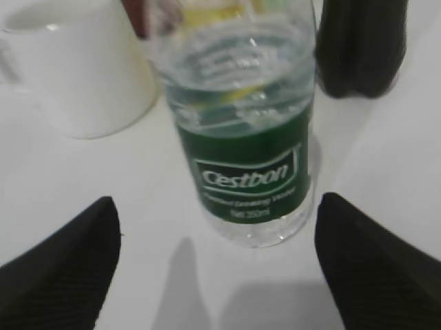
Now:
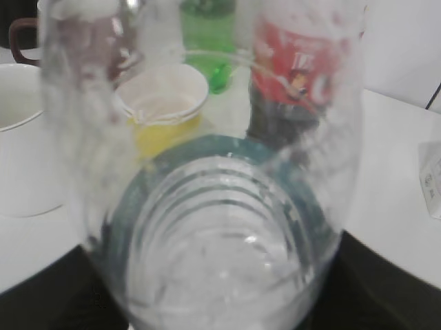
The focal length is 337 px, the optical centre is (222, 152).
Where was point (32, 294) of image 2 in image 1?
on the gripper
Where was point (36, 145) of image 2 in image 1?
[75, 33]
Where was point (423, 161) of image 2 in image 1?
out of view
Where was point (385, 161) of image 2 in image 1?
out of view
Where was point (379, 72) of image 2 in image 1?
out of view
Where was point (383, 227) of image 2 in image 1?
out of view
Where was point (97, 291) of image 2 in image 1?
on the gripper
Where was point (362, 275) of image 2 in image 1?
on the gripper
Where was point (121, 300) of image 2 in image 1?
on the gripper
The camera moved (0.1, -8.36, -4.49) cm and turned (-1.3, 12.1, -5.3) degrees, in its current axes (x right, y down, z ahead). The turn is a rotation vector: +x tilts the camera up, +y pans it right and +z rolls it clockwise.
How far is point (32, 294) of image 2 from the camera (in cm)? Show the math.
Same point in image 1: it moves with the camera, so can't triangulate
Estimated depth ≈ 6.5 cm
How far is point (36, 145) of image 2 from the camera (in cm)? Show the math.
Same point in image 1: (75, 33)
Lens distortion: small
Corrected for the turn = (75, 33) rotated by (1.3, -12.1, 5.3) degrees = (-7, -10)
Parallax in y = -10 - 145 = -155 px
Pixels from centre = -10 - 152 = -162 px
Depth = (focal length · move down - pixels from centre · move ahead) / parallax = (337 · (-8.36) - (-162) · (-4.49)) / (-155) = (-2817.32 - 727.38) / (-155) = -3544.7 / (-155) = 22.9 cm
